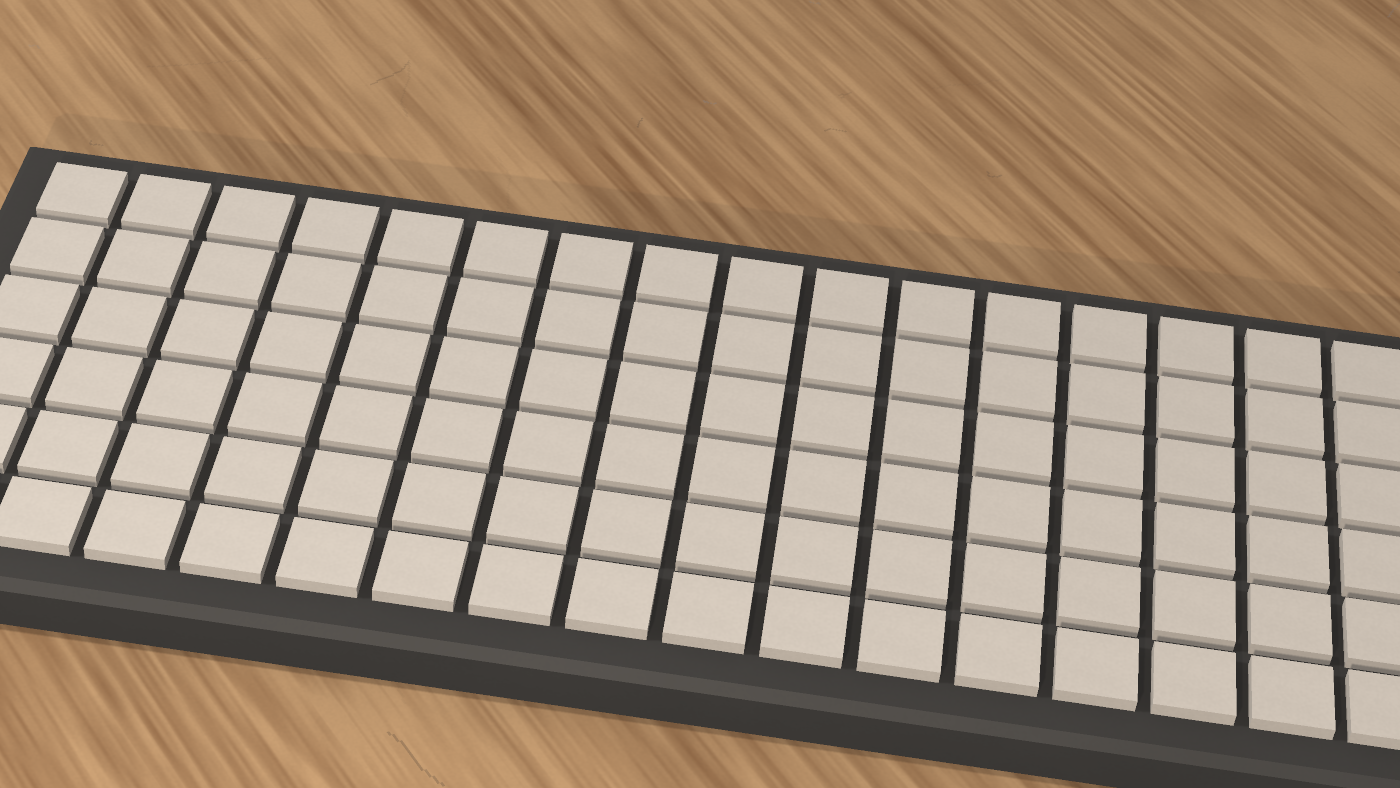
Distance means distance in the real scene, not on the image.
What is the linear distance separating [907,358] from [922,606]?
0.223 feet

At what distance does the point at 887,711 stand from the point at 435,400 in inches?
4.63

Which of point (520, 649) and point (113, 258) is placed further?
point (113, 258)

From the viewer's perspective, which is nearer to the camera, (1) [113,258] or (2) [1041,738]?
(2) [1041,738]

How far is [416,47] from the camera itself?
2.309 ft

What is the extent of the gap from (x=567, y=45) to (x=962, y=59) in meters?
0.099

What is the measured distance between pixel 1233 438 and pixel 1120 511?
3.5cm

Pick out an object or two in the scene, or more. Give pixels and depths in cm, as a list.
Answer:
- keyboard (698, 481): 58.1 cm

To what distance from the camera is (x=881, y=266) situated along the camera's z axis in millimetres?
637

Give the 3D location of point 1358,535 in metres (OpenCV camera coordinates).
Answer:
(0.134, 0.029, 0.584)

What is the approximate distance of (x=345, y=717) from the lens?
1.815ft

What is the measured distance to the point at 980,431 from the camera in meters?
0.598

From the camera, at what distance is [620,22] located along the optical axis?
71.7cm

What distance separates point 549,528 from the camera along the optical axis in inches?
22.41

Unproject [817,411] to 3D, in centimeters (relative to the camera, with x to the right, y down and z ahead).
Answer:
(2.5, 0.4, 59.8)

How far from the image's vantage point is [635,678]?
54.9 centimetres

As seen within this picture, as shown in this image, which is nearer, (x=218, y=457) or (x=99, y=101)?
(x=218, y=457)

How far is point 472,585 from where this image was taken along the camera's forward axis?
0.561m
